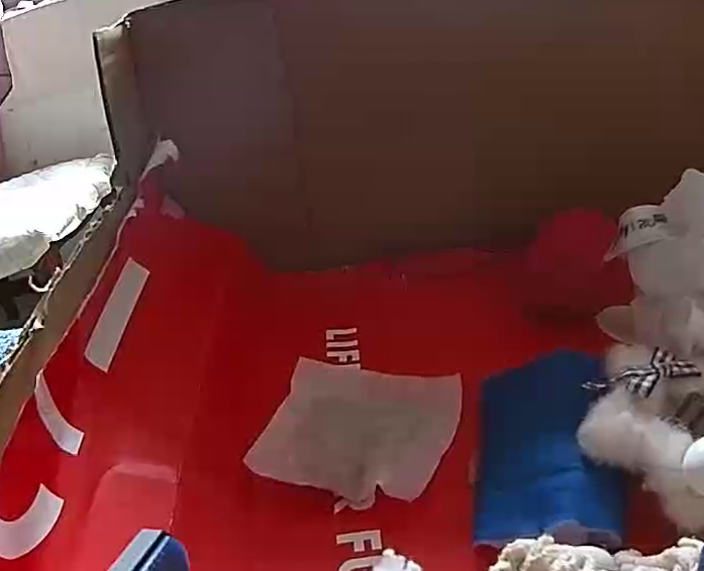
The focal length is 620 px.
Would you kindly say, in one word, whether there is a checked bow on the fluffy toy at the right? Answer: Yes
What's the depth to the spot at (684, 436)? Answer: about 142 mm
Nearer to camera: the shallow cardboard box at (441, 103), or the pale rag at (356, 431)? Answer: the pale rag
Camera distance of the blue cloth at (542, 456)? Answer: about 160 mm
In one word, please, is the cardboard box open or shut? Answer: Open
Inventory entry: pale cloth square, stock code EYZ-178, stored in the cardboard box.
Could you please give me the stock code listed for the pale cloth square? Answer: EYZ-178
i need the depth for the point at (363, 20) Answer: about 246 mm
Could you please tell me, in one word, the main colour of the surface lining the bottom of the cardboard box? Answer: Red
